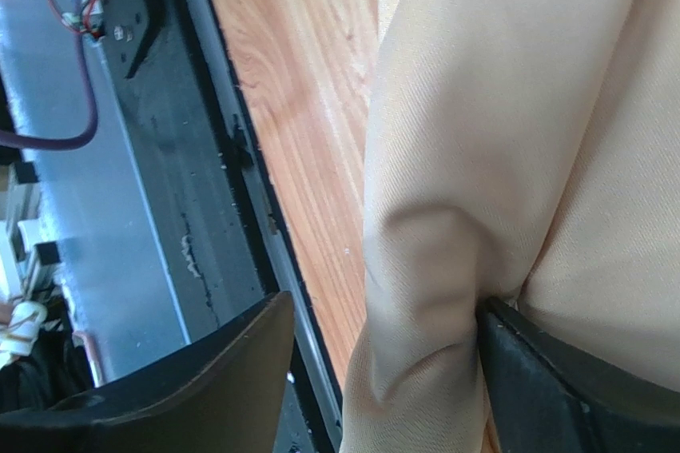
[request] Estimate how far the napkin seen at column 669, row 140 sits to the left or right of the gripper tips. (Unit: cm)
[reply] Right: 6.0 cm.
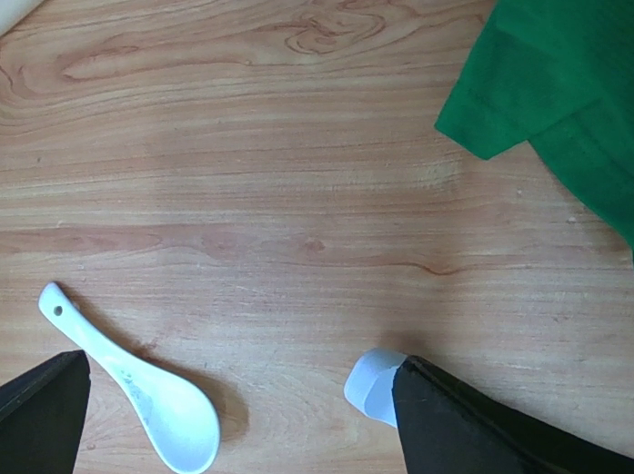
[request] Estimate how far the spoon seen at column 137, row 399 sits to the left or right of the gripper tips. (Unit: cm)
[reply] Left: 5.5 cm.
